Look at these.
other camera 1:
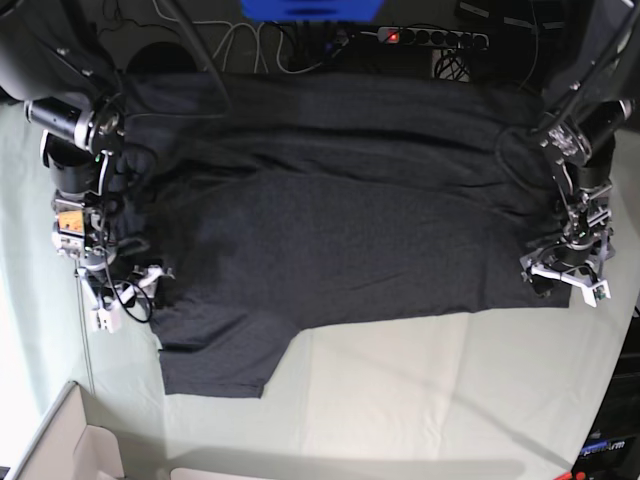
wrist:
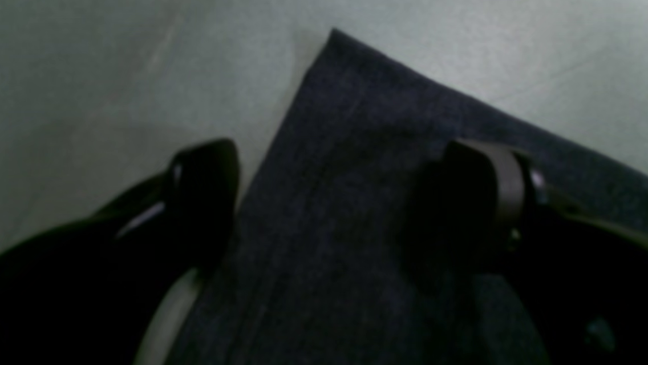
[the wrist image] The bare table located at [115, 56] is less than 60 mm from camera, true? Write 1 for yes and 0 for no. 0
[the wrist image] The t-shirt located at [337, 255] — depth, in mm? 113 mm
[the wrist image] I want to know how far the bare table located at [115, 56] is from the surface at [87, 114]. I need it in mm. 28 mm
